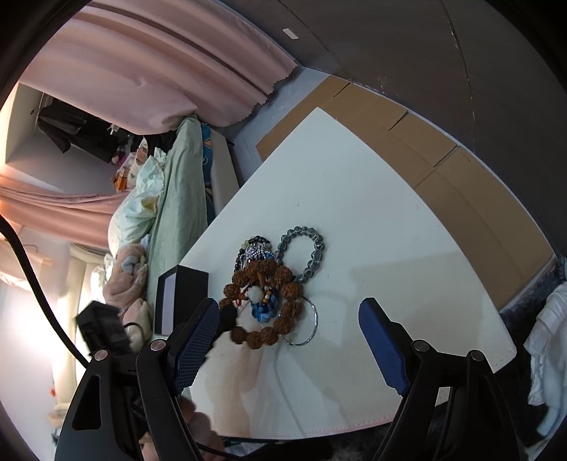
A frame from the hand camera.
* **depth of the surface at <282, 422>:** 7 in
* **farther one between the surface at <256, 379> and the surface at <283, 75>:** the surface at <283, 75>
* **farther from lens, the surface at <211, 379> or the surface at <133, 234>:** the surface at <133, 234>
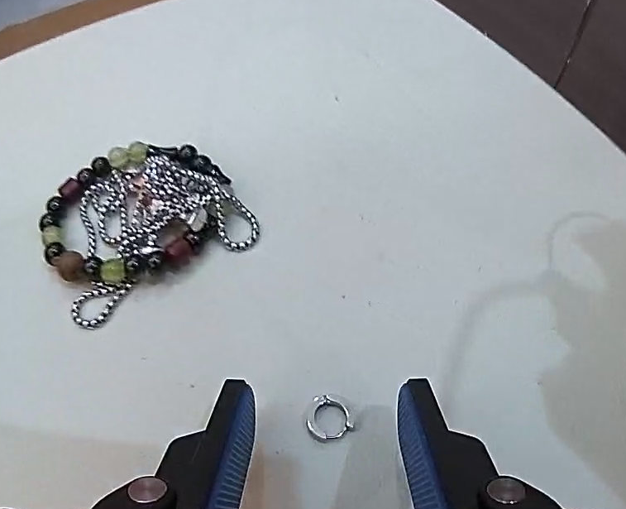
* **depth of the surface at <189, 68>:** 9 in
* **farther one between the surface at <272, 374> and the surface at <11, 65>:** the surface at <11, 65>
* **farther from lens, the surface at <216, 291> or the surface at <22, 458>:** the surface at <216, 291>
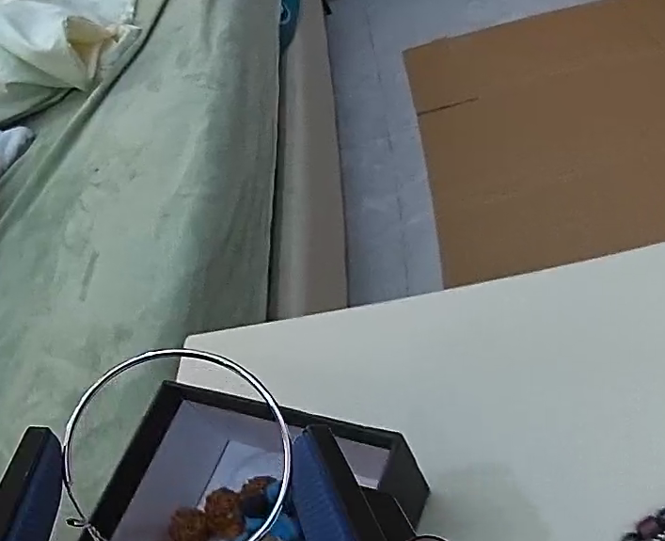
* **depth of the surface at <512, 45>:** 43 in
* **farther one between the surface at <389, 61> and the surface at <22, 226>:** the surface at <389, 61>
* **farther from lens, the surface at <578, 299> or the surface at <278, 353>:** the surface at <278, 353>
